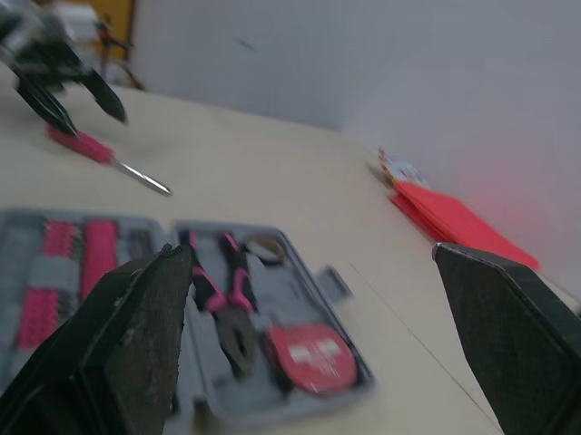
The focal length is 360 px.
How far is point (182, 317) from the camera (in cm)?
9.2
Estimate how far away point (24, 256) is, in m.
0.247
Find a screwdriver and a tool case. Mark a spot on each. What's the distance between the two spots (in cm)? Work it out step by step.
Screwdriver: pixel (83, 144), depth ≈ 39.9 cm
Tool case: pixel (43, 242), depth ≈ 25.8 cm
Gap across the image ≈ 11.5 cm
Depth gap = 39.9 - 25.8 = 14.1 cm
Total distance = sqrt(gap across the image^2 + depth gap^2) = sqrt(11.5^2 + 14.1^2) = 18.2 cm
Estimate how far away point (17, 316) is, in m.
0.207
